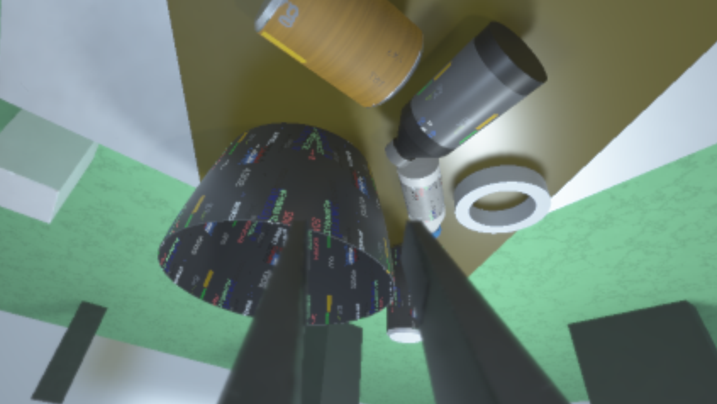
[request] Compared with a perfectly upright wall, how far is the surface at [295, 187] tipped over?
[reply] approximately 9°
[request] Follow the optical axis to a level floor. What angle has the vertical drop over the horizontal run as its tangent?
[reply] approximately 36°
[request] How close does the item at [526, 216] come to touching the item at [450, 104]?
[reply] approximately 9.0 cm
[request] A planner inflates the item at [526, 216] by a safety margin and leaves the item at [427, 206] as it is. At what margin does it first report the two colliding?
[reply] approximately 1.2 cm
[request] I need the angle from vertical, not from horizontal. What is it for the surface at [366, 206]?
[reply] approximately 11°
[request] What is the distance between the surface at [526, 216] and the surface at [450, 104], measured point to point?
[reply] approximately 24.4 cm
